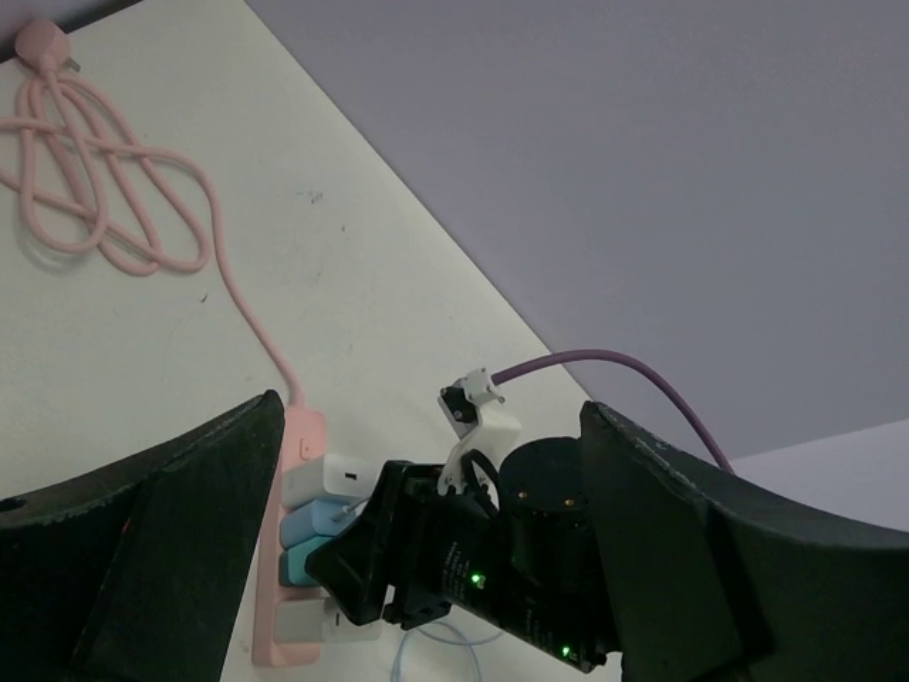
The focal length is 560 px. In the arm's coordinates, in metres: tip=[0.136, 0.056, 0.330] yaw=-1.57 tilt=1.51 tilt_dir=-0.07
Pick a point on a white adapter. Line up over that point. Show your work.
White adapter: at (333, 476)
Going straight down, the gripper lands at: (13, 568)
Gap right in the picture ≈ 0.155 m
Gap up in the picture ≈ 0.085 m
Picture right, in the arm's axes = (cos(yaw), sin(yaw)) = (cos(-1.57), sin(-1.57)) = (0.001, -1.000)
Picture up, in the arm's axes = (-sin(yaw), cos(yaw)) = (1.000, 0.001)
Move = gap right * picture right + gap up * picture up = 0.155 * (0.001, -1.000) + 0.085 * (1.000, 0.001) = (0.085, -0.155) m
Target = tip + move = (0.136, 0.056) + (0.085, -0.155) = (0.221, -0.099) m
Length of the move = sqrt(0.085^2 + (-0.155)^2) = 0.177 m
Lined up to begin with (within 0.02 m)? 0.177 >= 0.02, so no
